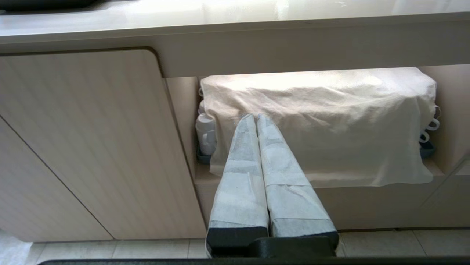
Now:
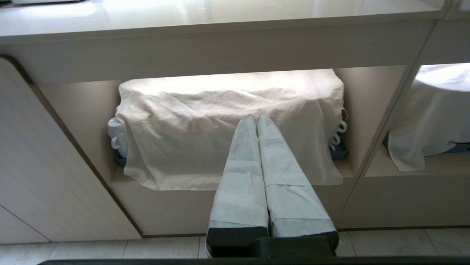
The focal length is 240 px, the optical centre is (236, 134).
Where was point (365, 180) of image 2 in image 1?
[453, 178]
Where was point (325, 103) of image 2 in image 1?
[422, 101]
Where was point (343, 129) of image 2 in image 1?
[434, 126]
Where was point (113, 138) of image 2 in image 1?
[204, 134]
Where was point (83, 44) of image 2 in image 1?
[233, 35]
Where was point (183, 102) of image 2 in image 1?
[271, 98]
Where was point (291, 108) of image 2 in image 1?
[388, 105]
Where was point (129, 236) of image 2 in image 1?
[195, 234]
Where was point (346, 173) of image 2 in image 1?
[435, 171]
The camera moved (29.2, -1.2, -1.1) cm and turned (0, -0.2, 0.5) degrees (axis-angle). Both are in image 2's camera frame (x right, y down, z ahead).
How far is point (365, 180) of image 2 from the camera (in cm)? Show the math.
Match in image 1: (453, 178)
Lens distortion: small
With the camera's turn undone = (453, 178) rotated by (0, 0.2, -0.5) degrees = (455, 176)
Shift in x = 455 − 365 = 90 px
Pixels from centre = 455 − 236 = 219 px
Depth = (focal length × move right − pixels from centre × move ahead) ÷ shift = (240 × 29.2 − 219 × (-1.1)) ÷ 90 = (7008 − (-240.9)) ÷ 90 = 7248.9 ÷ 90 = 80.5 cm
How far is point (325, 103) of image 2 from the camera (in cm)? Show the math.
Match in image 1: (422, 101)
Lens distortion: small
With the camera's turn undone = (422, 101) rotated by (0, 0.2, -0.5) degrees = (423, 99)
Shift in x = 423 − 325 = 98 px
Pixels from centre = 423 − 236 = 187 px
Depth = (focal length × move right − pixels from centre × move ahead) ÷ shift = (240 × 29.2 − 187 × (-1.1)) ÷ 98 = (7008 − (-205.7)) ÷ 98 = 7213.7 ÷ 98 = 73.6 cm
